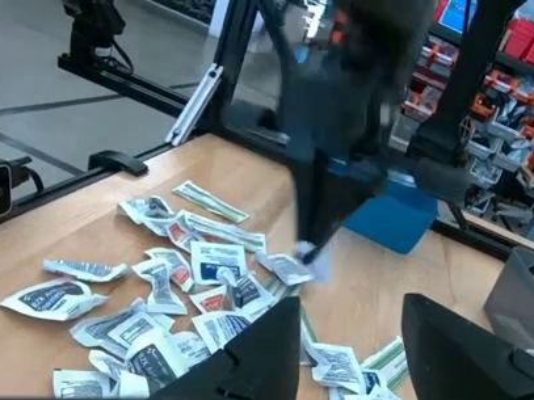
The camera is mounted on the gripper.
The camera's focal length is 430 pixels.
Query: If the white printed packet at pixel (165, 303) were packed so it is in the same image column as the small white packet at pixel (78, 384), would that mean pushing it left?
Result: yes
Query: After trading the spots of the small white packet at pixel (78, 384) and the white printed packet at pixel (165, 303), which way would the small white packet at pixel (78, 384) have moved in the picture, left or right?
Result: right
Query: A scanner reads this picture one horizontal line at a time, beginning with the bottom line. Which of the small white packet at pixel (78, 384) or the white printed packet at pixel (165, 303) does it reach first?
Result: the small white packet
